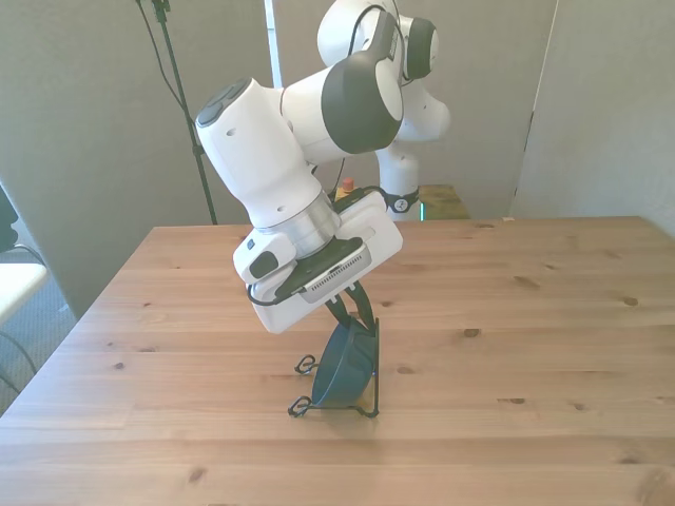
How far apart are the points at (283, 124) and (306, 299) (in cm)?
20.2
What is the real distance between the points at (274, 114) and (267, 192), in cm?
7.6
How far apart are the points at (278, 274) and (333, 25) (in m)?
0.363
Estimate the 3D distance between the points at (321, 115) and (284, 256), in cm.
15.2
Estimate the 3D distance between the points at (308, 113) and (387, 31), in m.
0.162
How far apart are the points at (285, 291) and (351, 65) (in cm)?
25.2
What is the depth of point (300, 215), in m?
0.428
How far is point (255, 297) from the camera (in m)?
0.465
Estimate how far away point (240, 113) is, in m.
0.382
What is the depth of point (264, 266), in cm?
44.6
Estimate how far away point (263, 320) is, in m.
0.482
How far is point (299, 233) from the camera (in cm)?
43.5
